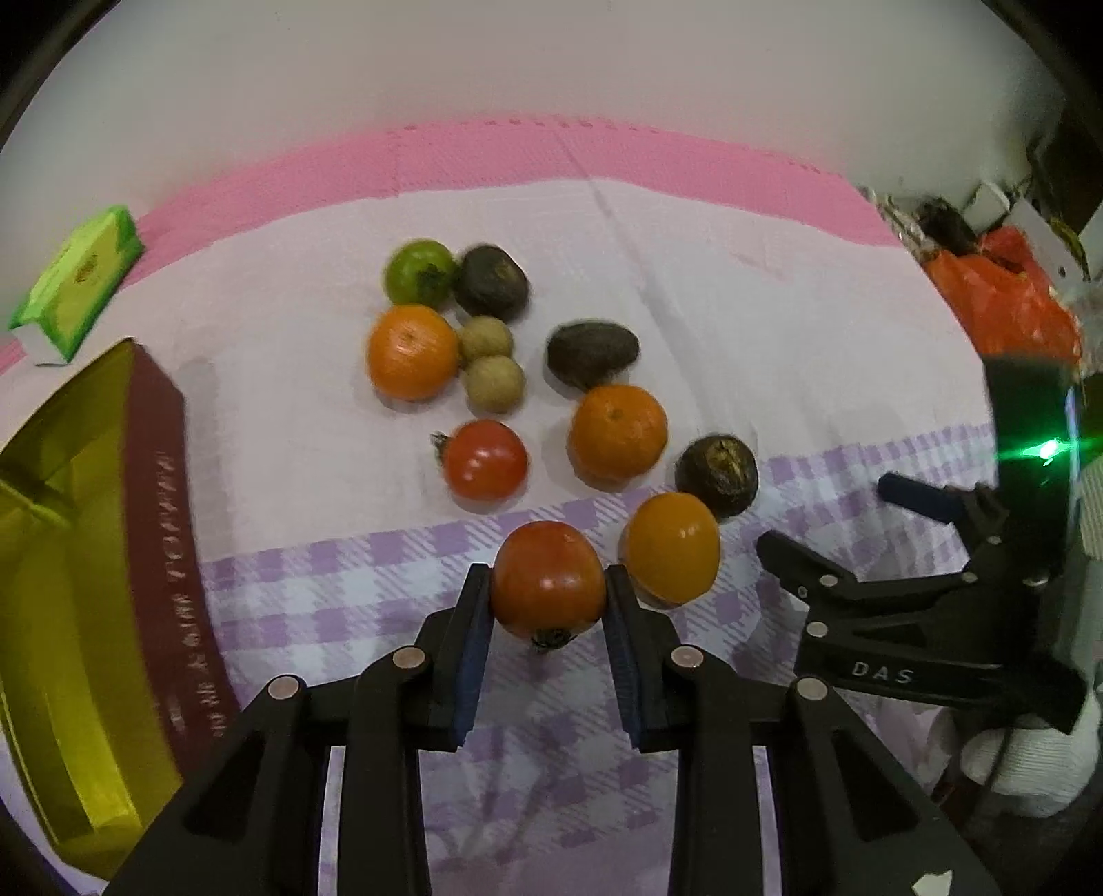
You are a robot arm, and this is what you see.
<question>A caption banner slides in from one edge of the photo. From which edge, top or bottom, must it come to cover the red tomato at pixel (484, 458) before the green tomato at pixel (422, 269)?</question>
<answer>bottom</answer>
<question>A caption banner slides in from one edge of the photo. From which edge, top or bottom, must it come to cover the green tomato at pixel (422, 269) before the red tomato at pixel (484, 458)?</question>
<answer>top</answer>
